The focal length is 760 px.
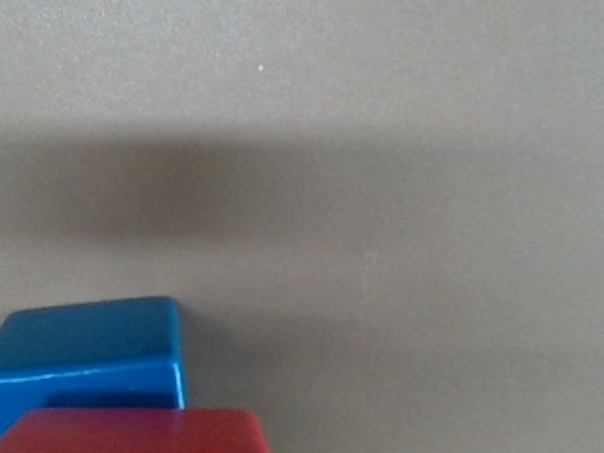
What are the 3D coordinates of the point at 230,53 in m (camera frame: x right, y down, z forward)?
(-0.020, -0.047, 0.205)

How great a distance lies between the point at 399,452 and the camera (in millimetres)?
238

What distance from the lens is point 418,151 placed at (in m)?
0.220

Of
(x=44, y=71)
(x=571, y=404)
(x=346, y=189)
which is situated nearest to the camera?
(x=44, y=71)

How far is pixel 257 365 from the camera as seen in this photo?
224mm

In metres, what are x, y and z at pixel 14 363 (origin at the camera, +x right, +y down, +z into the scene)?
(-0.067, 0.032, 0.168)

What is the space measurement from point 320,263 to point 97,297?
0.065m

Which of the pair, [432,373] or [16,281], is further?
[432,373]

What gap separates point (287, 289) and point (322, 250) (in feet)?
0.050

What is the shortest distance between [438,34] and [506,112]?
0.098 ft

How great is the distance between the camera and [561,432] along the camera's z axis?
0.247 m

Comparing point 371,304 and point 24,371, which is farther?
point 371,304

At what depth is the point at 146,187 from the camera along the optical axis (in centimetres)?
20.8

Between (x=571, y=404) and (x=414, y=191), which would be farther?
(x=571, y=404)

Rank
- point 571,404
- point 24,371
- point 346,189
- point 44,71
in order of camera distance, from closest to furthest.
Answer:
point 24,371, point 44,71, point 346,189, point 571,404

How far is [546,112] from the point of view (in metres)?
0.225

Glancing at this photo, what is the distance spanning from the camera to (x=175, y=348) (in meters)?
0.176

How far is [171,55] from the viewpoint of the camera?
20.2 centimetres

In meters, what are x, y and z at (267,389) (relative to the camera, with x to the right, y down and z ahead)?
(-0.011, 0.048, 0.226)

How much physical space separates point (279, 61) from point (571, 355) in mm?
125

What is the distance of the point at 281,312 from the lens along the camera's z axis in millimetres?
222

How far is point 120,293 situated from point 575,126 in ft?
0.450
